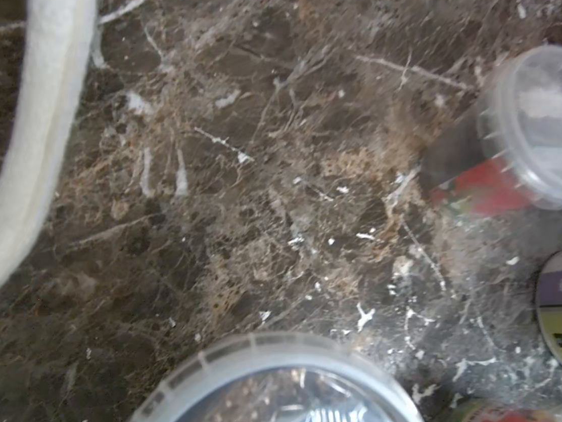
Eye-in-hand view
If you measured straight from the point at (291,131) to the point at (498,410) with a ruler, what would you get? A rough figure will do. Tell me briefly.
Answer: Somewhere around 7 in.
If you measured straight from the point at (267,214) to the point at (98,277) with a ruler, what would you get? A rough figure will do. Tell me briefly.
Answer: Somewhere around 3 in.
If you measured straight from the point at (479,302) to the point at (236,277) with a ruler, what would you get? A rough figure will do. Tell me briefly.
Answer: Somewhere around 6 in.
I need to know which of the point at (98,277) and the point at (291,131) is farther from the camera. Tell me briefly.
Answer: The point at (291,131), it's more distant.
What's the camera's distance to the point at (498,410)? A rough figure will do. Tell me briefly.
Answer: About 6 in.
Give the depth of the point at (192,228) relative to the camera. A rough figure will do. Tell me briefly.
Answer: It's roughly 7 in from the lens.
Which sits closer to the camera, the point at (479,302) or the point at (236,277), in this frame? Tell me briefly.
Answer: The point at (236,277) is closer.
